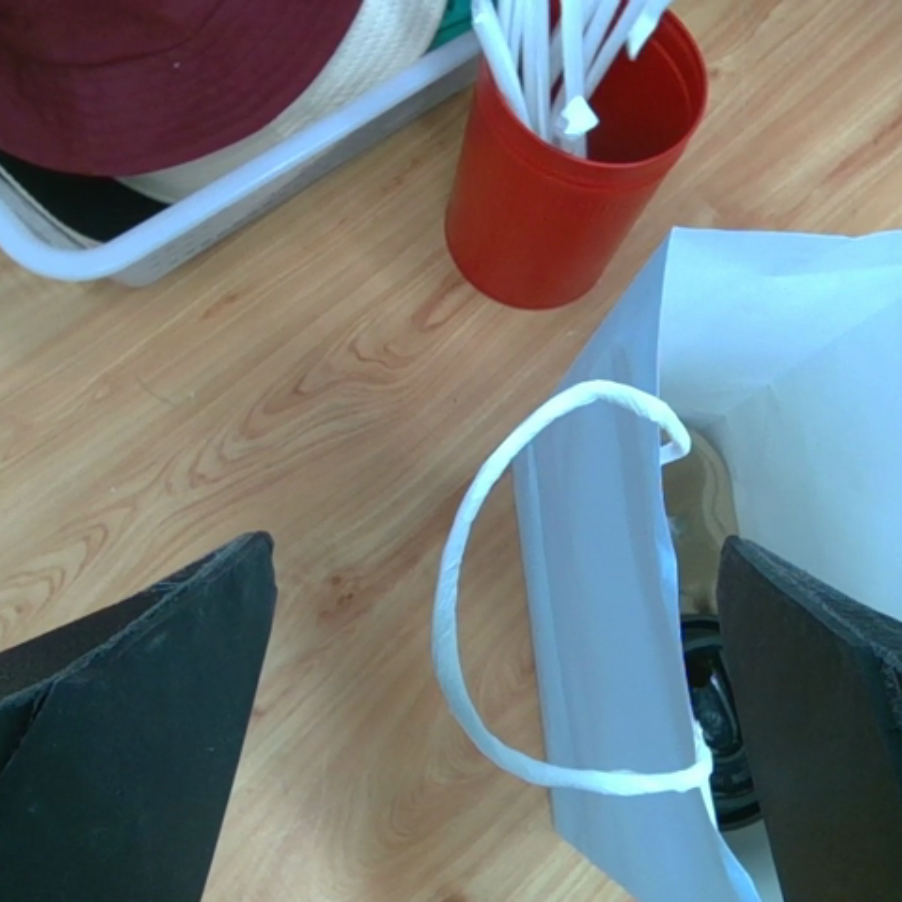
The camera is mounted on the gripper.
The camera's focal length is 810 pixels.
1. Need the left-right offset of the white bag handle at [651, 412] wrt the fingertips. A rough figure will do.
4 centimeters right
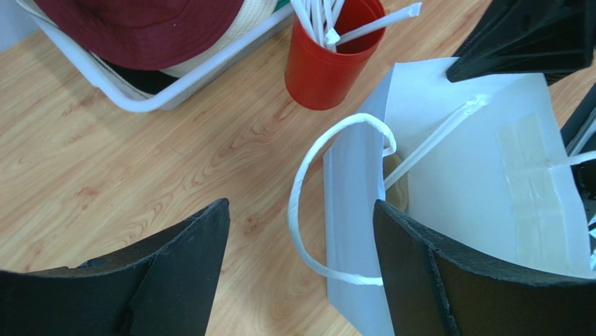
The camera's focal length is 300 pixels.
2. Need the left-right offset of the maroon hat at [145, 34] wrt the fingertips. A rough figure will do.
17 centimeters left
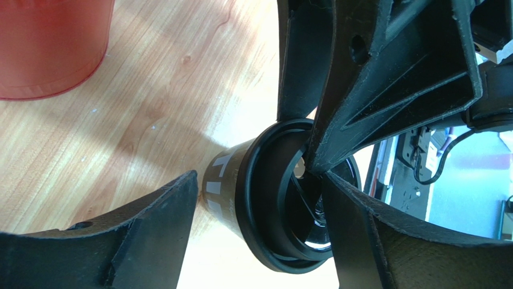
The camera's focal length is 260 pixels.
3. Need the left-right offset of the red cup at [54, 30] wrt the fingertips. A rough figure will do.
8 centimeters left
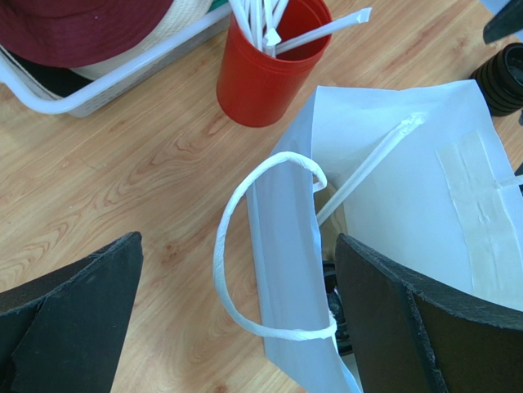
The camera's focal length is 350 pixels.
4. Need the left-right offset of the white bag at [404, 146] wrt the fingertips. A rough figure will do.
14 centimeters right
